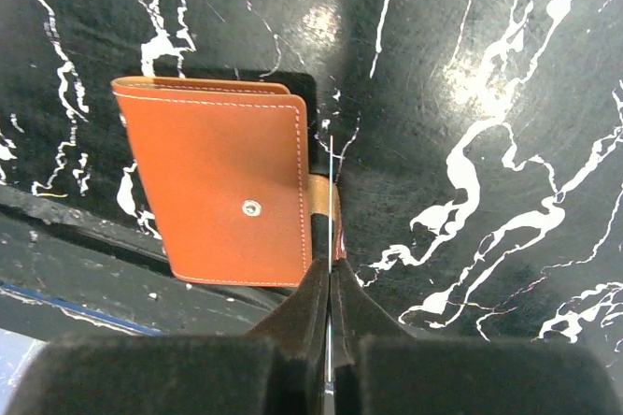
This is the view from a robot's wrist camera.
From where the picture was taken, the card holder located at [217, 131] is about 16.0 cm away.
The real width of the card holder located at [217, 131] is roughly 7.7 cm.
